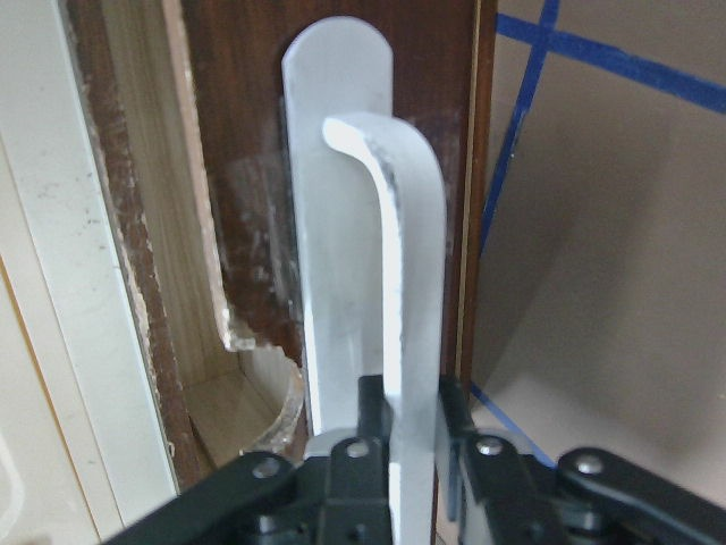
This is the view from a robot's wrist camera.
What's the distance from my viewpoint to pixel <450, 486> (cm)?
12.2cm
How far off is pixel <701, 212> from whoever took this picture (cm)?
22.4cm
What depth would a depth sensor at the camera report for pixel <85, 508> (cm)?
24.7cm
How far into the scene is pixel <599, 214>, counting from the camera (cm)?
26.3cm
